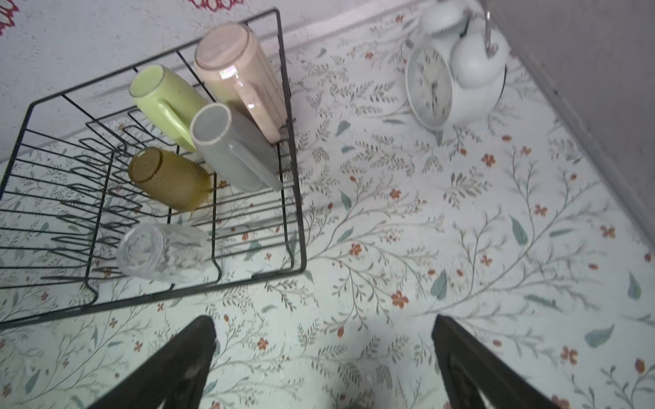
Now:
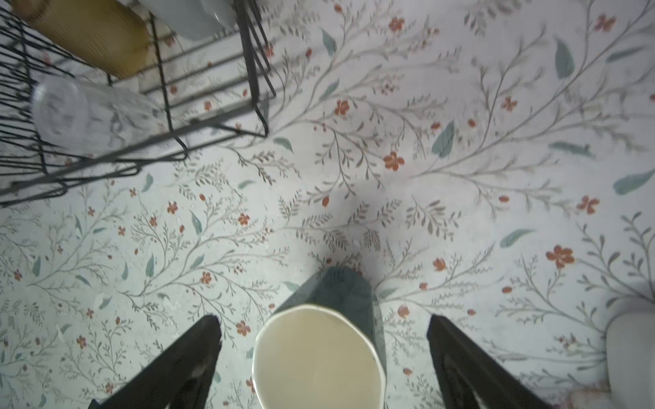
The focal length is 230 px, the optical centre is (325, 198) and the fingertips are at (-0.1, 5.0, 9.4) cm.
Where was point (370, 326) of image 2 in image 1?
out of view
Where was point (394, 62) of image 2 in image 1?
[395, 219]
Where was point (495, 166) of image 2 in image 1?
[485, 312]
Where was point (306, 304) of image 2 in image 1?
out of view
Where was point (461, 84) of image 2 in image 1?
[447, 241]
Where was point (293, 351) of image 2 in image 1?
out of view
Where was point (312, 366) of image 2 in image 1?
out of view
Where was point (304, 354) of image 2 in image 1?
out of view
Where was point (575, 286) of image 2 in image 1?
out of view
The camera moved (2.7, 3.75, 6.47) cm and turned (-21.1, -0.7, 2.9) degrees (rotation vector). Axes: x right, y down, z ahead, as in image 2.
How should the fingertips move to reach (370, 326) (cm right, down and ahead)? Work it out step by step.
In image 1: out of view, so can't triangulate
Depth ~ 14.2 cm
Right of the camera ~ 2.8 cm
Down from the camera ~ 7.4 cm
From the fingertips = (right, down, depth) - fingertips = (2.8, 7.4, 14.2) - (-0.1, 5.0, 9.4) = (2.9, 2.4, 4.8) cm
Is that point where the fingertips would close? no
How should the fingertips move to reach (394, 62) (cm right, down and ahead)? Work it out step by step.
In image 1: (395, 219)
Lens distortion: small, but non-square pixels can throw off triangulation
Depth ~ 22.9 cm
Right of the camera ~ 6.9 cm
Down from the camera ~ -12.7 cm
From the fingertips = (right, down, depth) - fingertips = (6.9, -12.7, 22.9) - (-0.1, 5.0, 9.4) = (7.0, -17.7, 13.5) cm
Is that point where the fingertips would close? no
